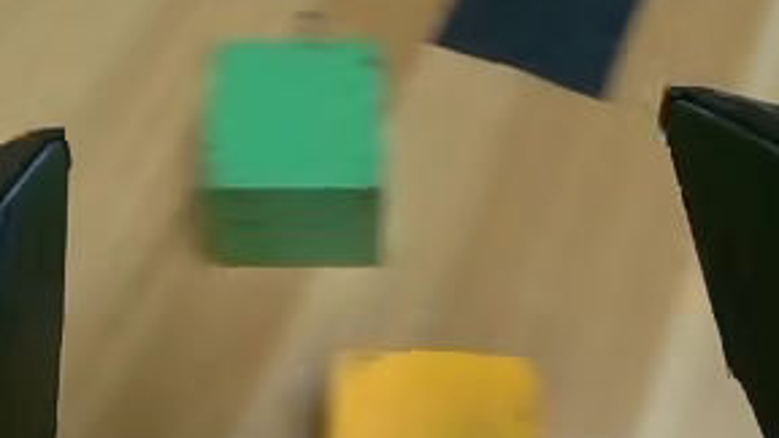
Question: Along the camera's left-right direction, which way would the yellow block at (434, 428) have to move to get closer to the green block at (296, 104): right or left?
Answer: Left

Question: If the image were rotated by 180 degrees, would the yellow block at (434, 428) lie to the left or right of the green block at (296, 104)?
Answer: Left

Question: If a scanner read this picture from top to bottom, which of the green block at (296, 104) or the yellow block at (434, 428) would get scanned first?
Answer: The green block

